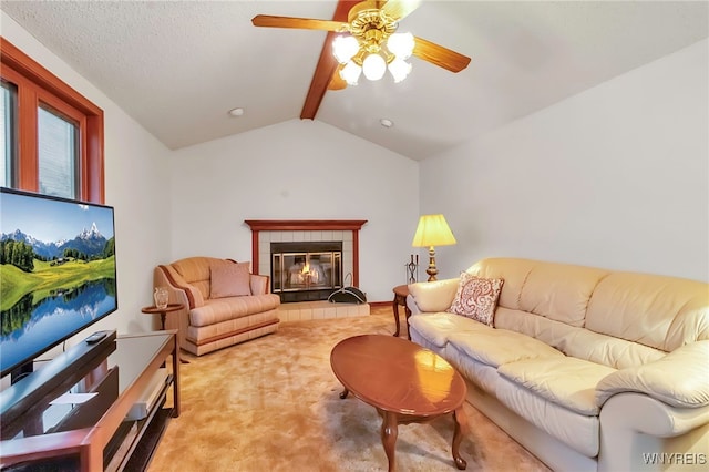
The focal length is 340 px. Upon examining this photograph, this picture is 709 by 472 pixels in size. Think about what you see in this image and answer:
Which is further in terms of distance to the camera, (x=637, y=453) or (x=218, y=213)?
(x=218, y=213)

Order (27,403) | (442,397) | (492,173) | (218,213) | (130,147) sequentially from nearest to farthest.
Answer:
1. (27,403)
2. (442,397)
3. (130,147)
4. (492,173)
5. (218,213)

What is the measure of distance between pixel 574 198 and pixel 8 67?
3.75m

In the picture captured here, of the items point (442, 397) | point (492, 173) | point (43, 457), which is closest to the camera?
point (43, 457)

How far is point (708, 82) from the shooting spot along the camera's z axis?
192cm

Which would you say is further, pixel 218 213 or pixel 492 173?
pixel 218 213

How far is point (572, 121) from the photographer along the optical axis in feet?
8.98

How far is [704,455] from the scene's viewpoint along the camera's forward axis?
4.23ft

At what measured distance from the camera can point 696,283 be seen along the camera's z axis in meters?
1.90

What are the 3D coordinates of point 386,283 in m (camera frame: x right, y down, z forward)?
(0.51, 0.75, 5.40)

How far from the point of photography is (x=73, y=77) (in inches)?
86.8

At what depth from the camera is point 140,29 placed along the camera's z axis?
1.97 m

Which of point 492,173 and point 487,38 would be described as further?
point 492,173

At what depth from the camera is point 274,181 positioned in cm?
492

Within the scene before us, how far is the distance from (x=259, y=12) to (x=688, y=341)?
122 inches

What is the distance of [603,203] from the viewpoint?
2.53m

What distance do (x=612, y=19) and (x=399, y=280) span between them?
4080 millimetres

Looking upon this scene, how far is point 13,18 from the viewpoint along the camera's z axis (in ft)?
5.48

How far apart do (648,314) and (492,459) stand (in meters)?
1.21

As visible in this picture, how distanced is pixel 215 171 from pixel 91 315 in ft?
10.7

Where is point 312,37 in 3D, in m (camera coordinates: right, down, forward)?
(-0.34, -1.62, 2.74)

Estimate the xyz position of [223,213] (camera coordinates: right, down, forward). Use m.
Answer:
(-1.84, -0.32, 4.71)

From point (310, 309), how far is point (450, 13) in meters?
3.59
